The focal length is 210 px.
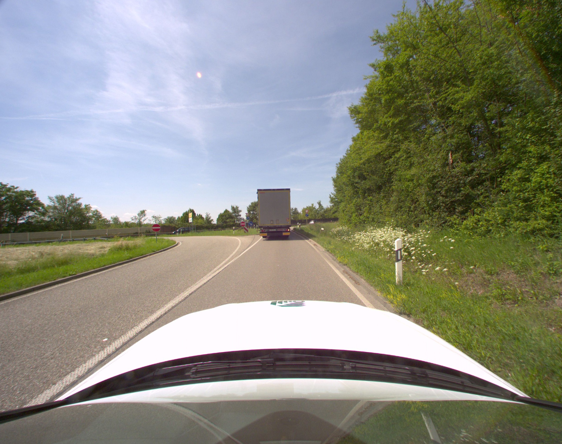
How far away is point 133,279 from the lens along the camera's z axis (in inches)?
239

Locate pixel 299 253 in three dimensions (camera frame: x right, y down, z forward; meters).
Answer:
(0.67, 1.54, 10.05)

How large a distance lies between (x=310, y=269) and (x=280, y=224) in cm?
968

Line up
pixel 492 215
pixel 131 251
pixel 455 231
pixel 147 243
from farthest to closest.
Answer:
pixel 147 243
pixel 131 251
pixel 455 231
pixel 492 215

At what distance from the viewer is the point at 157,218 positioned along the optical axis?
53228mm

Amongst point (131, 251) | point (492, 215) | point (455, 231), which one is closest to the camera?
point (492, 215)

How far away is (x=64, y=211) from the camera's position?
143 feet

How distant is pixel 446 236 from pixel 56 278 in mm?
11946

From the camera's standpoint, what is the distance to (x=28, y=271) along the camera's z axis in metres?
6.95

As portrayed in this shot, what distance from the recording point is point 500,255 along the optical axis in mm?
4821

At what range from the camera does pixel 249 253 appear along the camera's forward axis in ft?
33.0

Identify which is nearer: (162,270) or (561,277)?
(561,277)

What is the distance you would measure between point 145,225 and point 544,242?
201 ft

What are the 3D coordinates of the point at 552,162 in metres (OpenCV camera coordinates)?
(5.98, -1.29, 4.70)

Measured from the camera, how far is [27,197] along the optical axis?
1449 inches

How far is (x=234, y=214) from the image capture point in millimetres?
67679

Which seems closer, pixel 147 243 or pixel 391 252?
pixel 391 252

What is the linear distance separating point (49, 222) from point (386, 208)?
2219 inches

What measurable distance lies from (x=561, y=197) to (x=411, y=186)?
6037 mm

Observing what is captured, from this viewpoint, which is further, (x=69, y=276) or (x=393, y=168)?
(x=393, y=168)

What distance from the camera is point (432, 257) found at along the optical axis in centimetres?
640

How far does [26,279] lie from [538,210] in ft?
41.6

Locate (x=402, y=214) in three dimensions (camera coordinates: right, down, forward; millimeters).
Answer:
(6139, -302, 10934)
